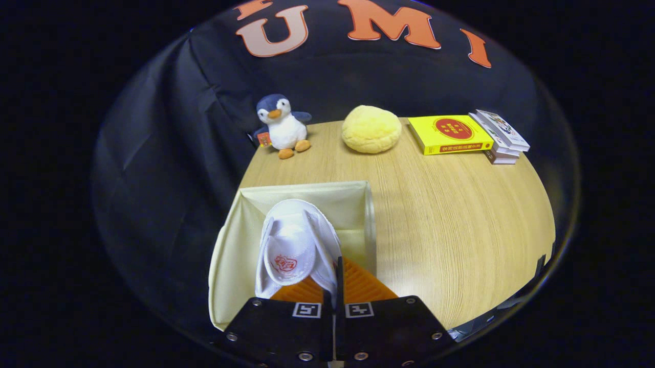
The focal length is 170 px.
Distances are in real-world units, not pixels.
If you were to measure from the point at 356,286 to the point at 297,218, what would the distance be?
0.315 ft

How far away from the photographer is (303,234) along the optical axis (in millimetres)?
148

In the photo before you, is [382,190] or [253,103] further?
[253,103]

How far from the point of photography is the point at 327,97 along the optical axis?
56.3 centimetres

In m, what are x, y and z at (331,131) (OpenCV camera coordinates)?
(-0.005, -0.234, 0.541)

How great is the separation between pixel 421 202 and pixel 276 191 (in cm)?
29.6

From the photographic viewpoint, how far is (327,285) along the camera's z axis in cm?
10.0

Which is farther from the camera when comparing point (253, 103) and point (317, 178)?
point (253, 103)

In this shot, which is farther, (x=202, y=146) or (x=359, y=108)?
(x=202, y=146)

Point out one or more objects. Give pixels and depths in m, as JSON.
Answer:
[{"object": "open cream box", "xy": [230, 250], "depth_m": 0.201}]

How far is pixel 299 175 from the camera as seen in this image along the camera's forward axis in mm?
439

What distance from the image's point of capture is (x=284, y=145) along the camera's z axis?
45.9 centimetres

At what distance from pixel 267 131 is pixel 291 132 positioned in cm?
7.1

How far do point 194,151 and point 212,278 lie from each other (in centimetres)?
70.7

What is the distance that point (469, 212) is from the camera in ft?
0.95

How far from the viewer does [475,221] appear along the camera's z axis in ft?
0.90

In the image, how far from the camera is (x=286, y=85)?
523mm

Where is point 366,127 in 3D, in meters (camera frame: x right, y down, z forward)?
(0.079, -0.173, 0.369)
